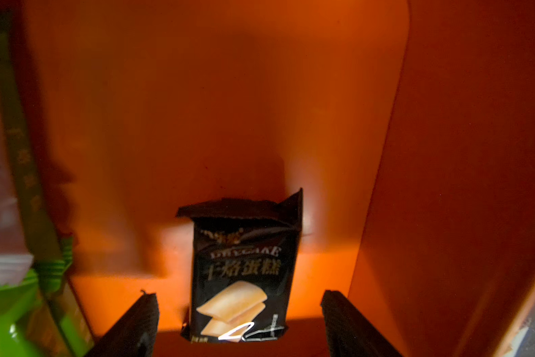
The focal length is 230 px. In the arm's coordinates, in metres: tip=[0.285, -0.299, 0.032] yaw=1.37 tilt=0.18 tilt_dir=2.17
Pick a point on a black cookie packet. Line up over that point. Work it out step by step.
Black cookie packet: pixel (240, 275)
Spot straight below the gripper: (240, 299)
Gap right in the picture ~ 0.000 m
Gap up in the picture ~ 0.012 m
Picture right, in the arm's axes = (cos(yaw), sin(yaw)) = (cos(1.37), sin(1.37)) = (0.199, 0.980)
Picture up, in the arm's axes = (-sin(yaw), cos(yaw)) = (-0.980, 0.199)
Move = gap right * picture right + gap up * picture up = 0.000 * (0.199, 0.980) + 0.012 * (-0.980, 0.199) = (-0.012, 0.002) m
Goal = tip + move = (0.285, -0.299) + (-0.012, 0.002) = (0.273, -0.297) m
Length of the move = sqrt((-0.012)**2 + 0.002**2) = 0.012 m
Lined up to begin with (within 0.02 m)? 0.012 < 0.02, so yes
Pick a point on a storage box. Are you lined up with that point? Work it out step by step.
Storage box: pixel (446, 148)
Spot straight below the gripper: (240, 299)
Gap right in the picture ~ 0.062 m
Gap up in the picture ~ 0.063 m
Picture right, in the arm's axes = (cos(yaw), sin(yaw)) = (cos(1.37), sin(1.37)) = (0.199, 0.980)
Picture up, in the arm's axes = (-sin(yaw), cos(yaw)) = (-0.980, 0.199)
Move = gap right * picture right + gap up * picture up = 0.062 * (0.199, 0.980) + 0.063 * (-0.980, 0.199) = (-0.049, 0.073) m
Goal = tip + move = (0.285, -0.299) + (-0.049, 0.073) = (0.236, -0.226) m
Length of the move = sqrt((-0.049)**2 + 0.073**2) = 0.088 m
Lined up (within 0.02 m)? 0.088 >= 0.02, so no
